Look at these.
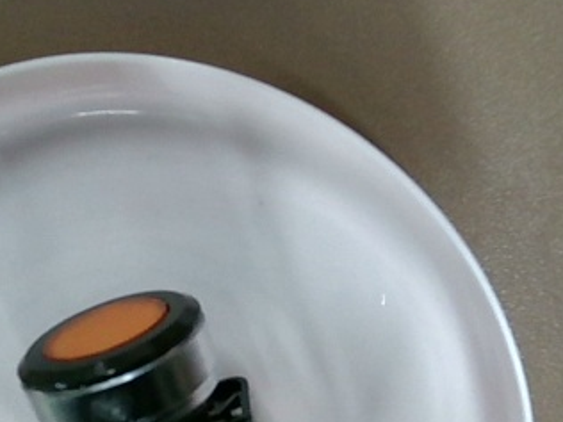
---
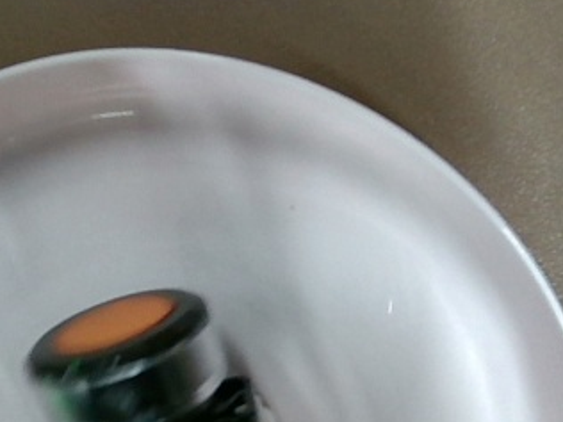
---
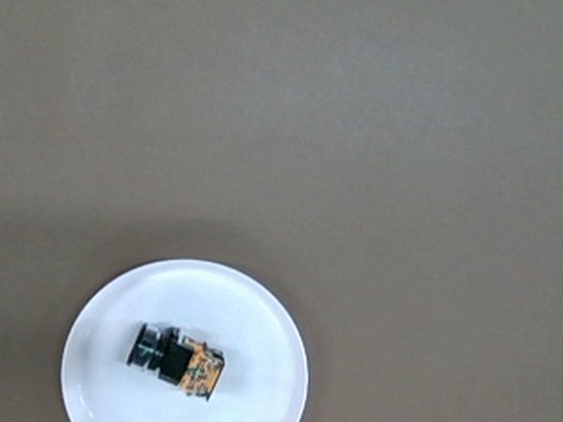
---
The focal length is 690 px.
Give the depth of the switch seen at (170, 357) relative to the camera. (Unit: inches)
about 19.1 inches
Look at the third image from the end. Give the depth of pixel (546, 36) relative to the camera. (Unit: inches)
about 6.1 inches
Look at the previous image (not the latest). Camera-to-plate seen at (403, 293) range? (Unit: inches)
about 5.8 inches
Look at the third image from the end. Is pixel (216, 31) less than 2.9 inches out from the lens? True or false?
false
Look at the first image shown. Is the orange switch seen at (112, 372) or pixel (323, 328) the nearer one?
the orange switch seen at (112, 372)
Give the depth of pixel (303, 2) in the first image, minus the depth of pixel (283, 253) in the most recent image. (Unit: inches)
-14.2 inches
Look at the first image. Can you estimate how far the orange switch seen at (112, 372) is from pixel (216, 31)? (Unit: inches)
about 3.2 inches
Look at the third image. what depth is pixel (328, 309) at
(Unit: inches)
about 20.7 inches
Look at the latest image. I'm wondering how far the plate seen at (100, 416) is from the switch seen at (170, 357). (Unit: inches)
about 3.3 inches
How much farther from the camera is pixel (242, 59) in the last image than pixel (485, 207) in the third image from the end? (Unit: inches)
13.6 inches
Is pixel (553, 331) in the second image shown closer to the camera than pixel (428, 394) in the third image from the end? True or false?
true
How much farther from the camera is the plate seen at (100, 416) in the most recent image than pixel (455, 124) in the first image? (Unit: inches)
13.9 inches
